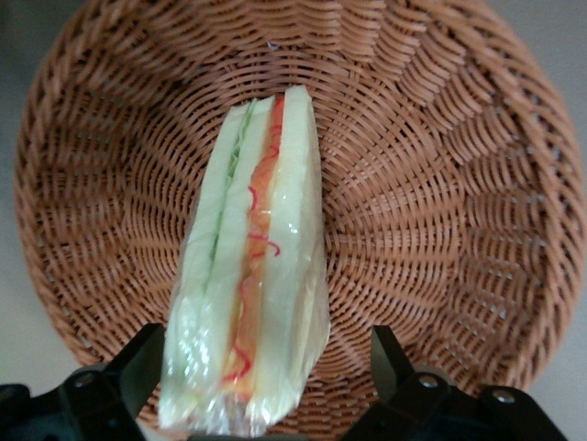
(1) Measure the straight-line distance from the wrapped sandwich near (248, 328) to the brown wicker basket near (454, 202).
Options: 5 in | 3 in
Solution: 5 in
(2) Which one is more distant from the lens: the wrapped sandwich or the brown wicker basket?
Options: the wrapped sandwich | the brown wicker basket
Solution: the brown wicker basket
